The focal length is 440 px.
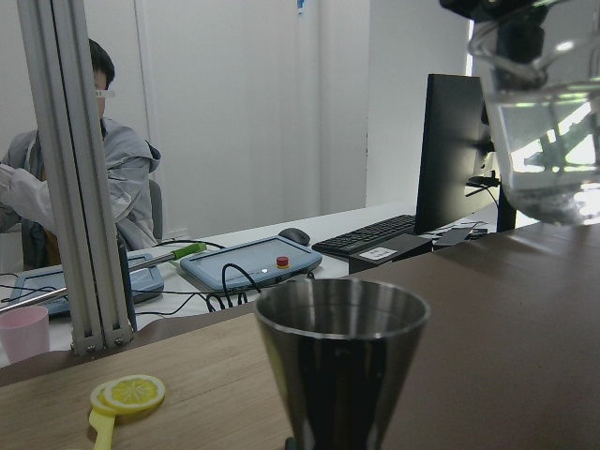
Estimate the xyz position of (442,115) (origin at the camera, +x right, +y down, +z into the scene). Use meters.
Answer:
(0.281, -0.222, 0.865)

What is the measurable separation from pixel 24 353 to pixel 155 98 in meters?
1.953

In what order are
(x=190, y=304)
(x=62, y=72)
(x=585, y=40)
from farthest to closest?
(x=190, y=304)
(x=62, y=72)
(x=585, y=40)

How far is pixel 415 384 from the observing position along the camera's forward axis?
474 mm

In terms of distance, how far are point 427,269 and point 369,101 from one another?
1674 mm

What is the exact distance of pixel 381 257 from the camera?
0.964m

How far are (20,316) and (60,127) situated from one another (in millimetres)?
404

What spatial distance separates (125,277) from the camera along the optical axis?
0.640m

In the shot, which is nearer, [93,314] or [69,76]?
[69,76]

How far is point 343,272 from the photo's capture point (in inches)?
41.25

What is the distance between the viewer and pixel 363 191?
242.2 cm

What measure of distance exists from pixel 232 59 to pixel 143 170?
4.823ft

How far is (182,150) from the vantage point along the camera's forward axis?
8.292 feet

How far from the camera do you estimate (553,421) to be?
414 mm

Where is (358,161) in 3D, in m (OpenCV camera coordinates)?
(0.321, -0.364, 2.412)

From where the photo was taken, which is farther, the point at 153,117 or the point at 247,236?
the point at 153,117

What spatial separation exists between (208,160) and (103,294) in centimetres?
216.9

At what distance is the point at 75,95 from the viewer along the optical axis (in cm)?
47.0

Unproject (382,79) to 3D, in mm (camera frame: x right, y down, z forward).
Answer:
(430, -782, 2300)

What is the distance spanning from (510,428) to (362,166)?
6.766 feet

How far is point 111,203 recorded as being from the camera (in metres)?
0.516

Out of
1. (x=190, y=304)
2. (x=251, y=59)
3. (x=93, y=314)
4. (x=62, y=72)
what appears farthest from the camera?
(x=251, y=59)

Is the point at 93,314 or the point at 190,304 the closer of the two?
the point at 93,314
